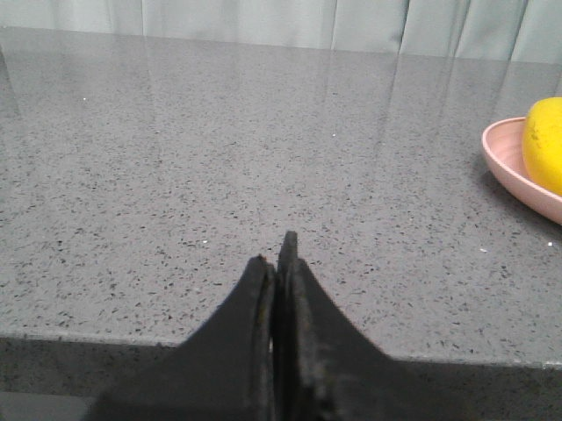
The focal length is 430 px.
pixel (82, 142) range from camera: 0.343 meters
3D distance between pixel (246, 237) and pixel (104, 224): 0.082 meters
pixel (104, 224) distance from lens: 0.248 meters
